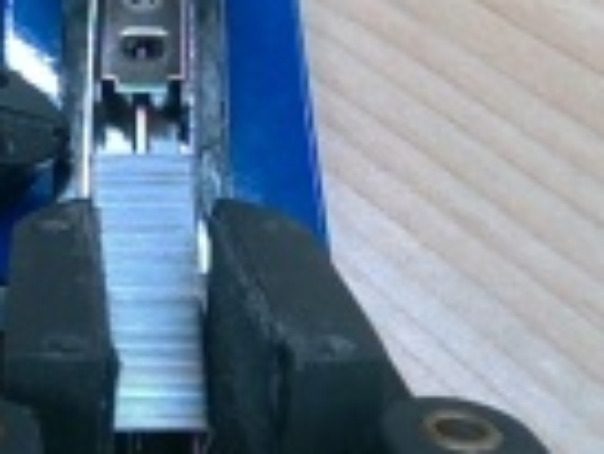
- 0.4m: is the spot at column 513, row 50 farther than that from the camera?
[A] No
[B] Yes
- A
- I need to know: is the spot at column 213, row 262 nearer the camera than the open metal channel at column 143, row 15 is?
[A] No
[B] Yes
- B
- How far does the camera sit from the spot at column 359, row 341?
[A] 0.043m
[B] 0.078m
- B
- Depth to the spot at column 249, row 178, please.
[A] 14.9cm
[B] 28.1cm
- A
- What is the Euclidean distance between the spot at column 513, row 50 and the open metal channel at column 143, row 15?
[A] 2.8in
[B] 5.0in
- A
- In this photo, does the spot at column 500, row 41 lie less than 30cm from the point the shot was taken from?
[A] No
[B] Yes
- B
